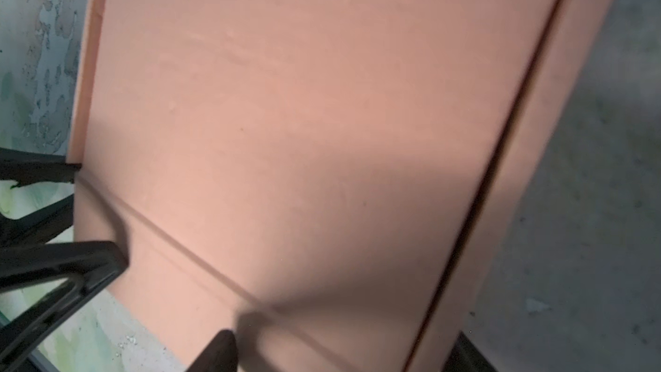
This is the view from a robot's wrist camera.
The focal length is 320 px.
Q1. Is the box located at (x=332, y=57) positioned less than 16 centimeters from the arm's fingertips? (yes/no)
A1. yes

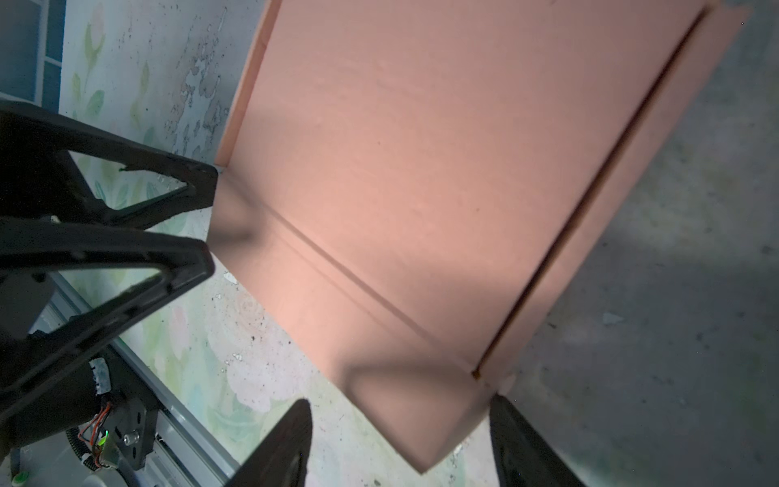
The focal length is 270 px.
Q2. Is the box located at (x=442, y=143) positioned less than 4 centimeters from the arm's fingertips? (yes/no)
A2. no

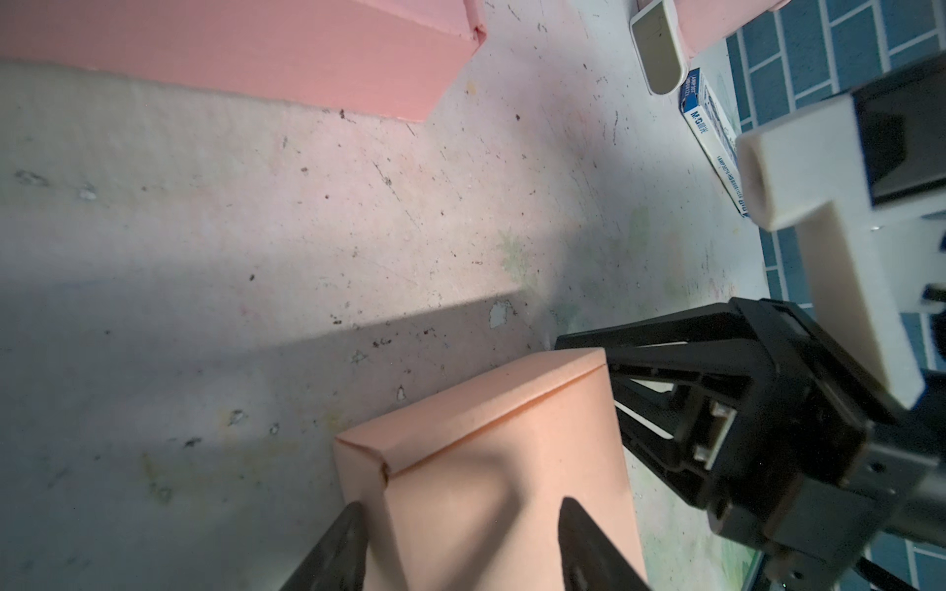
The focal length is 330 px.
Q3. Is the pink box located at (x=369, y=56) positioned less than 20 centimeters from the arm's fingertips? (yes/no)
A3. yes

